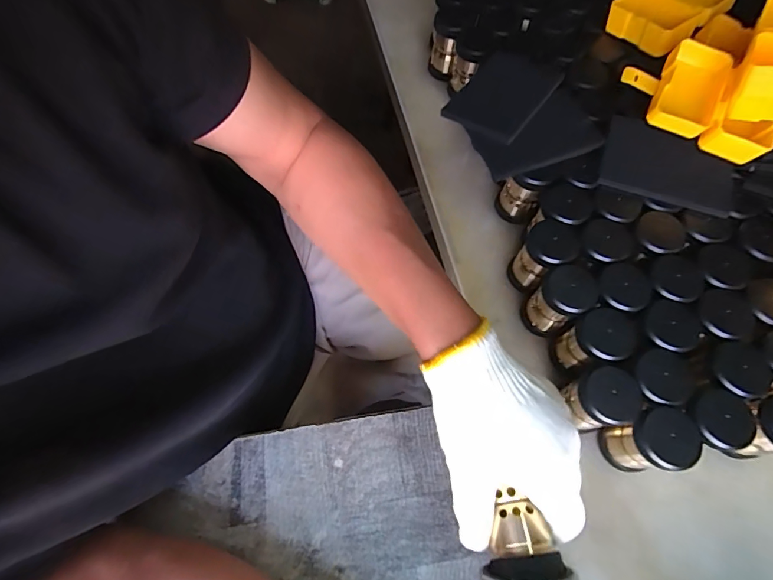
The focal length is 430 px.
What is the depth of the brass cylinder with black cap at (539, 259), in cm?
42.1
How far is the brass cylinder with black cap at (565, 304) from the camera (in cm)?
40.0
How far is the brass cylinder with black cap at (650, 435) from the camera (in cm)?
34.9
